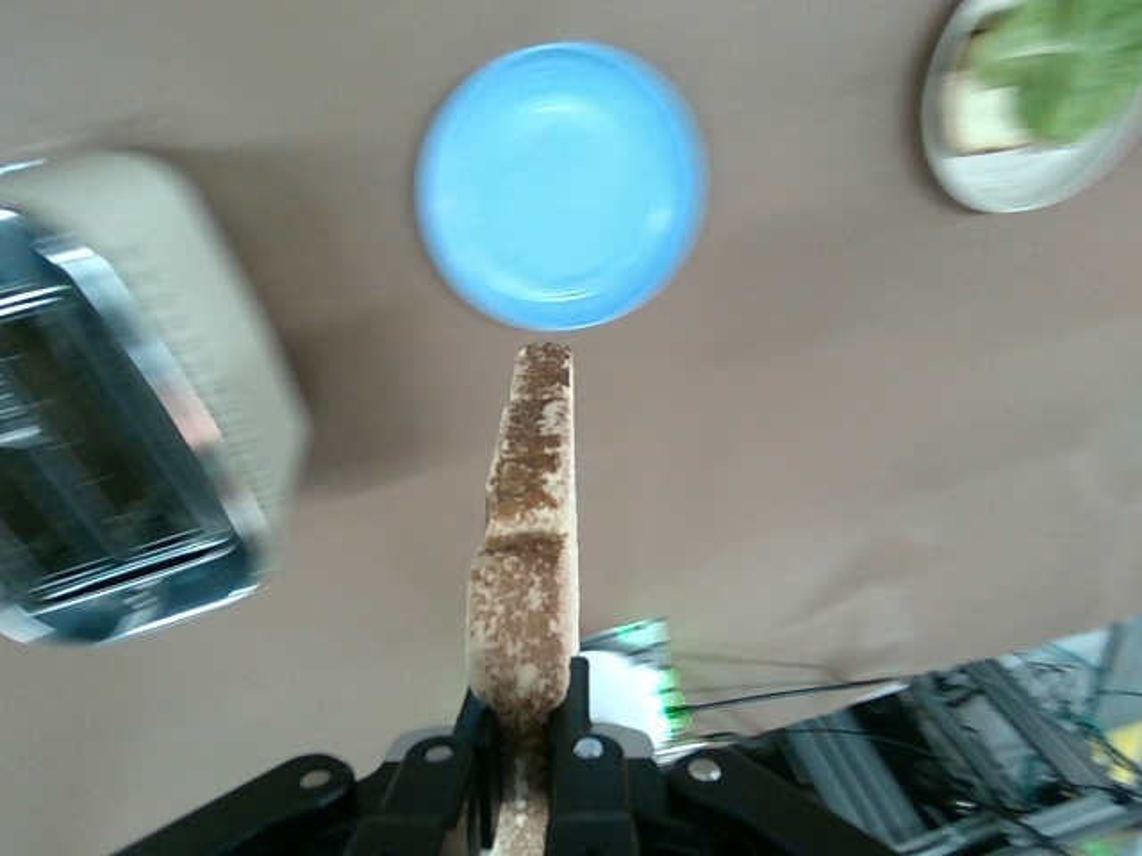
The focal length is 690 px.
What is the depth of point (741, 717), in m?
0.87
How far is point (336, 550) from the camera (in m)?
0.62
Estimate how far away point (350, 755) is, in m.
0.75
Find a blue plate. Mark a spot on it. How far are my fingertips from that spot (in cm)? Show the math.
Where the fingertips would meet: at (533, 696), depth ≈ 16.4 cm
Blue plate: at (561, 170), depth ≈ 49.8 cm
Ahead = object depth - fingertip depth = 49.8 - 16.4 = 33.4 cm
Right of the fingertips ≈ -0.1 cm
Down from the fingertips ≈ -25.4 cm
Total distance = √(ahead² + right² + down²) = √(33.4² + (-0.1)² + (-25.4)²) = 42.0 cm
